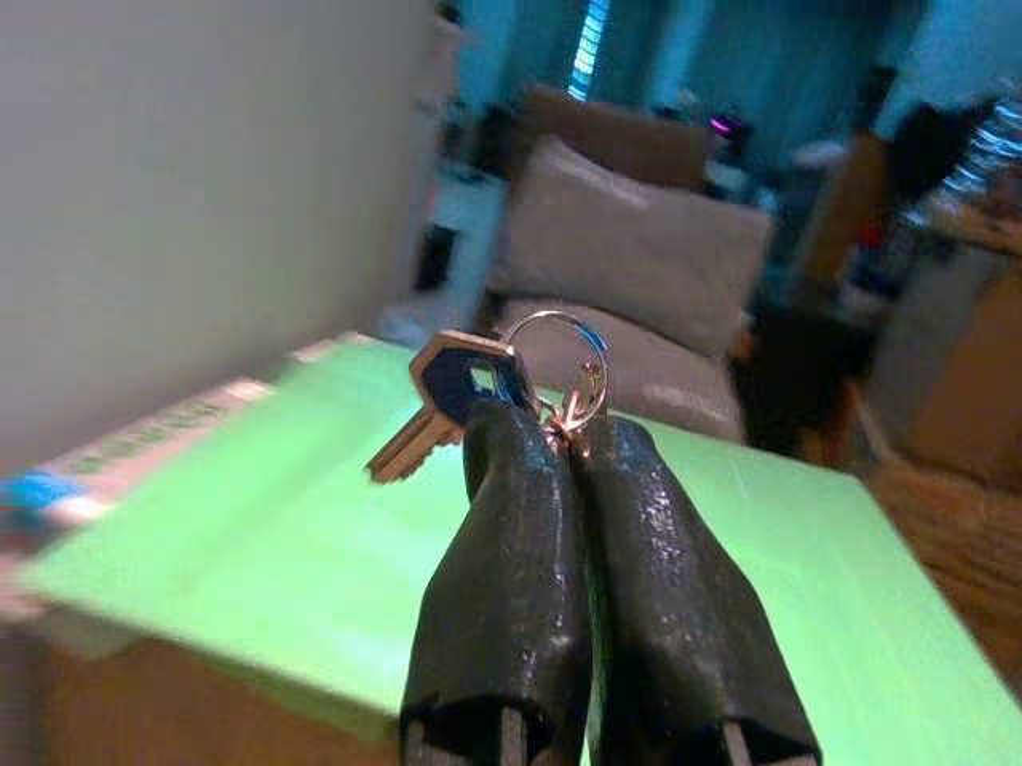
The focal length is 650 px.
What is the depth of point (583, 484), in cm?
8.0
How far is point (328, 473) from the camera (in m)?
0.503
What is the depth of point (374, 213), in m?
0.815
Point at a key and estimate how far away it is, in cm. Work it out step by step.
Location: (463, 367)
Opposite edges: (413, 360), (458, 441)
Size in the image = sqrt((458 - 413)**2 + (441 - 360)**2) = 93 px
True size ~ 1.7 cm
Distance from the camera = focal length * true size / size in the image = 650 * 1.7 / 93 = 11.9 cm
